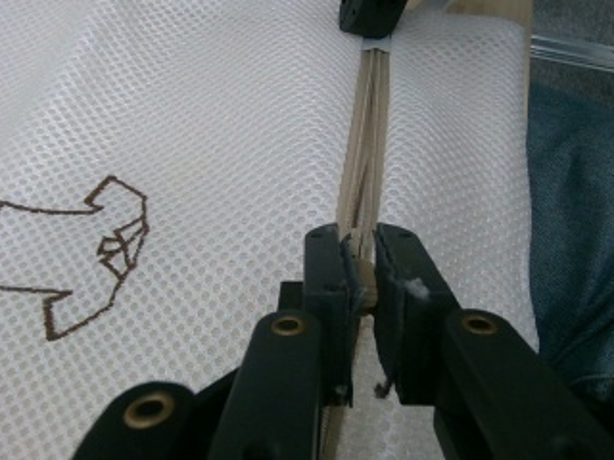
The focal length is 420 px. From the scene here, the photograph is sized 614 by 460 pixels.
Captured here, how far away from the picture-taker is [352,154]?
6.67 inches

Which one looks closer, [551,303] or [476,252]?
[476,252]

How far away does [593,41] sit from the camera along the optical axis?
40.36 inches

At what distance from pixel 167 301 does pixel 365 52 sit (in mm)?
141

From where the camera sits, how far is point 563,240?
0.221 meters

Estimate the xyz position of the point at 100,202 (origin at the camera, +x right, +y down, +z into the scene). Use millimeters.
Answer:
(-81, -11, 168)

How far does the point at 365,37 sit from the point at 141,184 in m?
0.123

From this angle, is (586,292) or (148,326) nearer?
(148,326)

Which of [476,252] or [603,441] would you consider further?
[476,252]

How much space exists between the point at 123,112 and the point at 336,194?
10.4cm

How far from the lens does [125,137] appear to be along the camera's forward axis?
18.3cm

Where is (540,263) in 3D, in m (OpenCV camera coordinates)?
(0.130, 0.019, 0.227)

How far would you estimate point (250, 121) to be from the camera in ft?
0.607

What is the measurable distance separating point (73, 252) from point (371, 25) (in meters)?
0.158

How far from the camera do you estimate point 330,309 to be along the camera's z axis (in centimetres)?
7.9

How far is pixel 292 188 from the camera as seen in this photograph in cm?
16.6

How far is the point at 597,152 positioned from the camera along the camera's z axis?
8.47 inches

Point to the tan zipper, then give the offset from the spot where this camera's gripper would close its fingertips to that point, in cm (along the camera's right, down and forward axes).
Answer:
(363, 144), offset (0.9, -4.3, 5.7)
